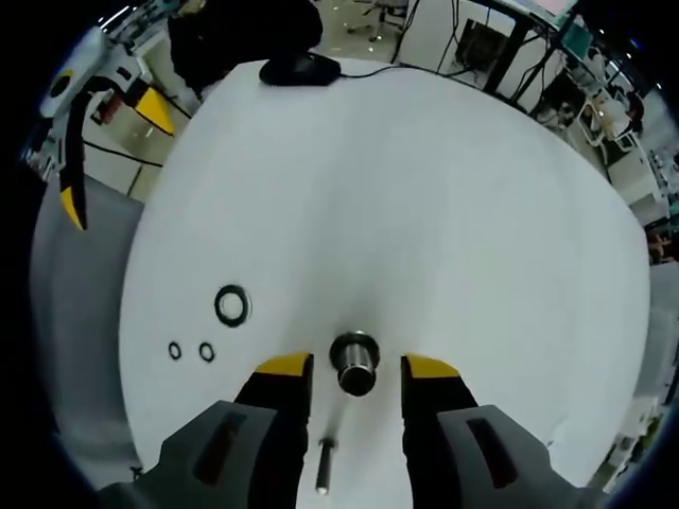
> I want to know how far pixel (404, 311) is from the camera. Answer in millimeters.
165 millimeters.
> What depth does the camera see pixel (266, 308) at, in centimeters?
16.5 centimeters.
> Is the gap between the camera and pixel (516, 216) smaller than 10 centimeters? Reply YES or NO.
NO.
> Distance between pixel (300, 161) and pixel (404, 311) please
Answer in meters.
0.158 meters.
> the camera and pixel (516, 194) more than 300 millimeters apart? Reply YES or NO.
NO.
